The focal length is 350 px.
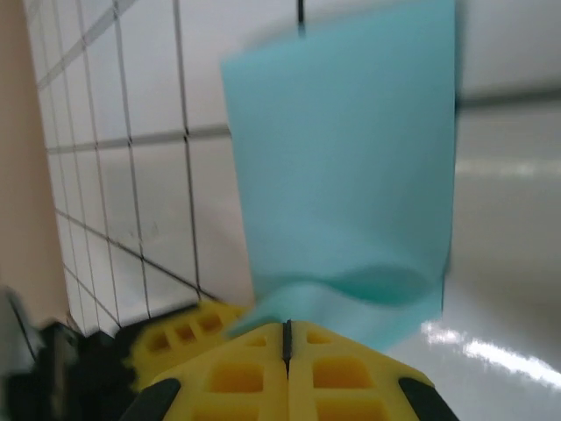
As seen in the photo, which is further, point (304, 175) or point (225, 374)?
point (304, 175)

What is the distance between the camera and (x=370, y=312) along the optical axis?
12.2 cm

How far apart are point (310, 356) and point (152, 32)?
232mm

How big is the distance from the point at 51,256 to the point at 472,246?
720 millimetres

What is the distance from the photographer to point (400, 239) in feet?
0.38

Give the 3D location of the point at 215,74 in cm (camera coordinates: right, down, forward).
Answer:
(-3.4, -7.3, 17.9)

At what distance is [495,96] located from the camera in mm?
88

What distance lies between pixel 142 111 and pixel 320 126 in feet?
0.58

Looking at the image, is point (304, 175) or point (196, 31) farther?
point (196, 31)

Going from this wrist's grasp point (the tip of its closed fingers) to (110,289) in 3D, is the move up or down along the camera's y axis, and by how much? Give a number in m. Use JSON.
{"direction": "down", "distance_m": 0.054}

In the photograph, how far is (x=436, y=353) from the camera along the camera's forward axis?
111 millimetres

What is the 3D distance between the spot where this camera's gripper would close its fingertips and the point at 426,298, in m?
0.05

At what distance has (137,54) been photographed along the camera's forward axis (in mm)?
249

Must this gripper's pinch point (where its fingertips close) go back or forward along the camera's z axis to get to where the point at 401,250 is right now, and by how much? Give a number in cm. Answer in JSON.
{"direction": "forward", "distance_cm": 2.1}

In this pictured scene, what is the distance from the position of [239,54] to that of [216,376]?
0.466 ft

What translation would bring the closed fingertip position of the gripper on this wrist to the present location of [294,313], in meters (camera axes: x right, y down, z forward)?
(0.004, 0.005, 0.046)

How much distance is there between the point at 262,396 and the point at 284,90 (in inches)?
4.66

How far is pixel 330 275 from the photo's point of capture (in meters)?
0.14

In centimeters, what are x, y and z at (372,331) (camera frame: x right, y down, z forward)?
(3.3, 4.2, 12.3)

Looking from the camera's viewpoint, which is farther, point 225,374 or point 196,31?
point 196,31

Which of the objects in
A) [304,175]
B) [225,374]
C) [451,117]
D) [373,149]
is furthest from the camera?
[304,175]

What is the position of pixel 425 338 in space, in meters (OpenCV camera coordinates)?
(0.048, 0.041, 0.113)

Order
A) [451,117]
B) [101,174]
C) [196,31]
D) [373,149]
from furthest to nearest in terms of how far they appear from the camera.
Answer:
1. [101,174]
2. [196,31]
3. [373,149]
4. [451,117]

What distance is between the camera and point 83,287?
51.8 cm

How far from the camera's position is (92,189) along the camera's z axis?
396 millimetres

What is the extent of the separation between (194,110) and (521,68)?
0.16m

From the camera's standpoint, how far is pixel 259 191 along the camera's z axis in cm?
16.6
